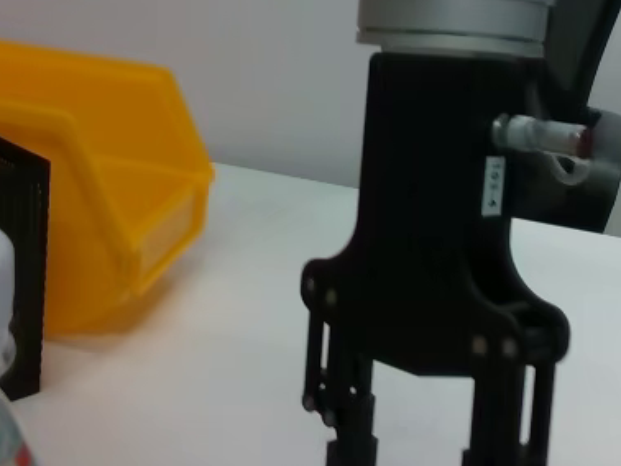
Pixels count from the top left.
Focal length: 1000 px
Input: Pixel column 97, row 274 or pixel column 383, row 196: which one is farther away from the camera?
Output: Pixel column 97, row 274
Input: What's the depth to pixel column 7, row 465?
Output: Approximately 15.8 cm
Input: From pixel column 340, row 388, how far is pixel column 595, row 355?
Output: Approximately 30.9 cm
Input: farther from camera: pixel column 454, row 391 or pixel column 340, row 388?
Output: Pixel column 454, row 391
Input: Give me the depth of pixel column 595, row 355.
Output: Approximately 56.8 cm
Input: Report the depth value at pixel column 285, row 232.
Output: Approximately 69.4 cm
